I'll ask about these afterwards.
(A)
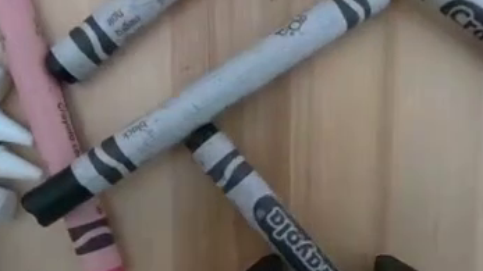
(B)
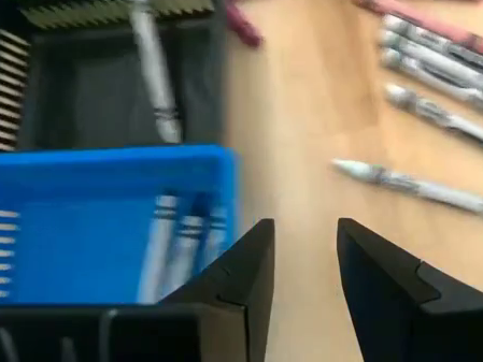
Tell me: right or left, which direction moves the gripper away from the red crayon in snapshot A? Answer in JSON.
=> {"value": "right"}
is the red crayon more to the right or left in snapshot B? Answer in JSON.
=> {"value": "right"}
